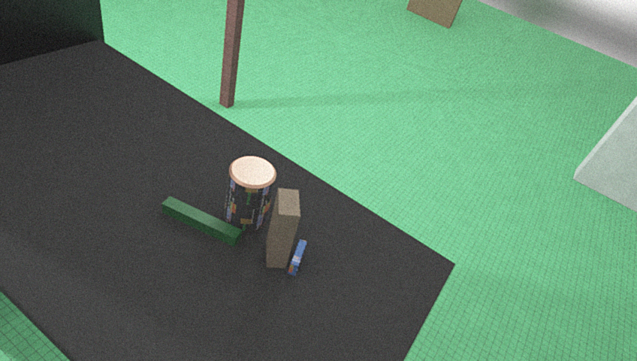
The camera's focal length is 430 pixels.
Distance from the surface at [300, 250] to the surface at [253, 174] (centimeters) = 14.2
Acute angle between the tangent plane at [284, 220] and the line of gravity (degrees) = 0
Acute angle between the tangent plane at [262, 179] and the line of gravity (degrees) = 89
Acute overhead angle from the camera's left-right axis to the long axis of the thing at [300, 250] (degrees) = 76
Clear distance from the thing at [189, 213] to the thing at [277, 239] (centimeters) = 4.2
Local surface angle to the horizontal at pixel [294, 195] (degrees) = 0
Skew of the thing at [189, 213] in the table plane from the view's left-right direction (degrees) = 22
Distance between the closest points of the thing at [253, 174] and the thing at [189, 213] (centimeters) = 1.0
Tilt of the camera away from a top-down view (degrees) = 49
